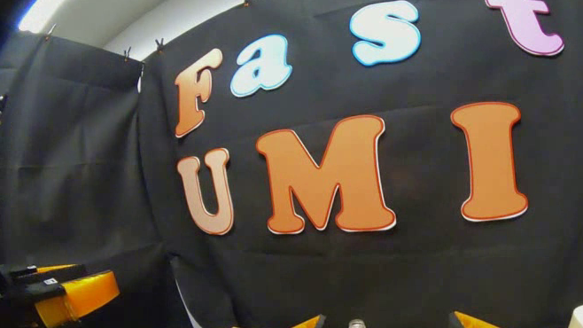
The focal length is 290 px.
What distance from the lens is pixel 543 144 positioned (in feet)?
1.508

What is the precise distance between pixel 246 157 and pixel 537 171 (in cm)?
80.8

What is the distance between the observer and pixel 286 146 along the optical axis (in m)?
0.800

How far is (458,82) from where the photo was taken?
22.54 inches

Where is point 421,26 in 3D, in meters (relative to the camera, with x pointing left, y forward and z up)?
(-0.310, 0.626, 0.437)

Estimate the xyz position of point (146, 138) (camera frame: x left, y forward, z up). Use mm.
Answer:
(708, 1228, 149)

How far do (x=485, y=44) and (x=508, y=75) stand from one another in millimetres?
113

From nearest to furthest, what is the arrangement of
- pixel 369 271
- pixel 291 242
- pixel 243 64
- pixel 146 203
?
pixel 369 271, pixel 291 242, pixel 243 64, pixel 146 203

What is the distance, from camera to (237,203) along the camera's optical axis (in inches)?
35.49

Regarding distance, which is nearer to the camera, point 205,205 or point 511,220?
point 511,220

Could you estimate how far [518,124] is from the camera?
0.495 meters

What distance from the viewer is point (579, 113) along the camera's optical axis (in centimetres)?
40.8

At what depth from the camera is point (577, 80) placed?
0.409 meters

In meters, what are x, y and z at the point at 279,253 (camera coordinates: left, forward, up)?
(0.046, 0.810, -0.298)

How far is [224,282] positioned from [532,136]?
112.4 centimetres

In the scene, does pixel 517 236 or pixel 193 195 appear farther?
pixel 193 195

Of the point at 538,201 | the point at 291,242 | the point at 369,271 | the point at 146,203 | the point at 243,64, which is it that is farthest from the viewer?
the point at 146,203

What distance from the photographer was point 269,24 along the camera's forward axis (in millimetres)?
886

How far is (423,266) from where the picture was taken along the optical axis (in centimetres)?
58.9

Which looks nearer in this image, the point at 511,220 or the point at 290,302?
the point at 511,220

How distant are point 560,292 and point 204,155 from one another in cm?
120.3

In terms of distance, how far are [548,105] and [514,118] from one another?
0.111 meters

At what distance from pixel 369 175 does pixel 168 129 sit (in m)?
0.890
